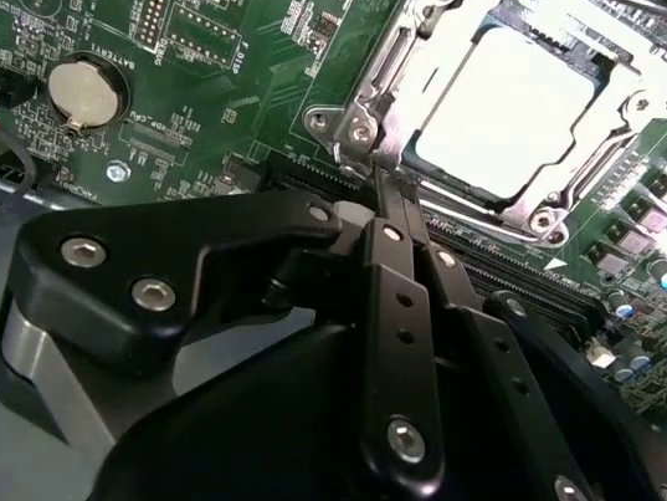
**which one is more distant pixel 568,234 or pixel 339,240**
Pixel 568,234 is more distant.

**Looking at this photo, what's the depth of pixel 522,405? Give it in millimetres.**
Its depth is about 78 millimeters.

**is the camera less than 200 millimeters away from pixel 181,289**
yes

